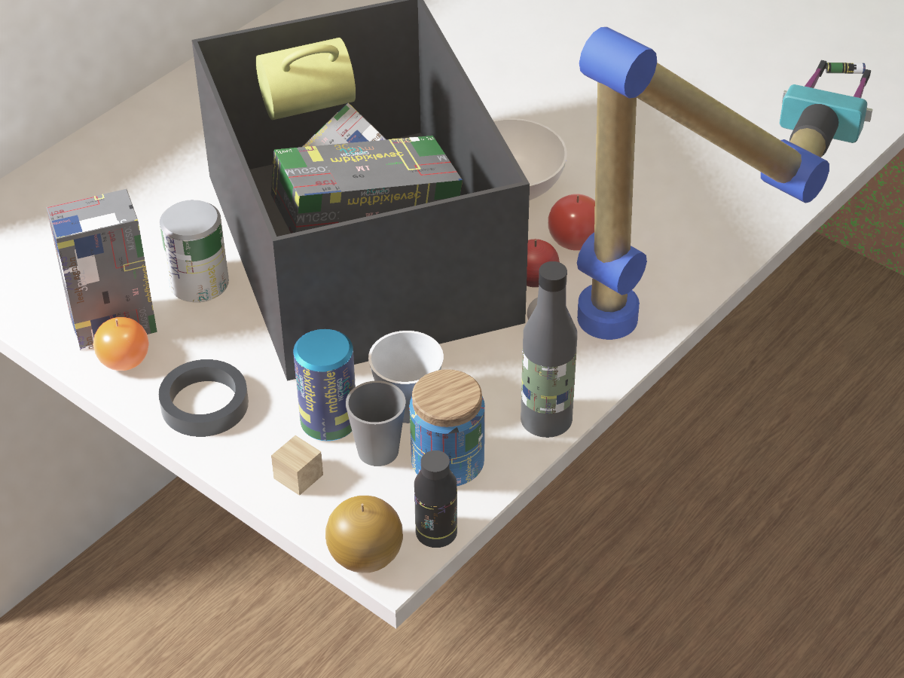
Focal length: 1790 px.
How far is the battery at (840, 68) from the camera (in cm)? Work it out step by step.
Real size ≈ 5.2 cm
Edges: (826, 68), (865, 68)
Size in the image = 865 - 826 = 39 px
Distance = focal length × real size / size in the image = 1790 × 5.2 / 39 = 238.7 cm
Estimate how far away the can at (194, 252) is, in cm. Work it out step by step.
Real size ≈ 12.5 cm
Edges: (187, 201), (201, 301)
Size in the image = √((201 - 187)² + (301 - 201)²) = 101 px
Distance = focal length × real size / size in the image = 1790 × 12.5 / 101 = 221.5 cm
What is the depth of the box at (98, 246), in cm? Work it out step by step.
Real size ≈ 15.2 cm
Edges: (88, 197), (114, 317)
Size in the image = √((114 - 88)² + (317 - 197)²) = 123 px
Distance = focal length × real size / size in the image = 1790 × 15.2 / 123 = 221.2 cm
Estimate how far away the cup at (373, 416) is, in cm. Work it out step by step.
Real size ≈ 9.4 cm
Edges: (367, 463), (378, 380)
Size in the image = √((378 - 367)² + (463 - 380)²) = 84 px
Distance = focal length × real size / size in the image = 1790 × 9.4 / 84 = 200.3 cm
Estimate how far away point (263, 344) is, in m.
2.16
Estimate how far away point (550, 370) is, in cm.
196.9
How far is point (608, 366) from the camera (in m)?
2.13
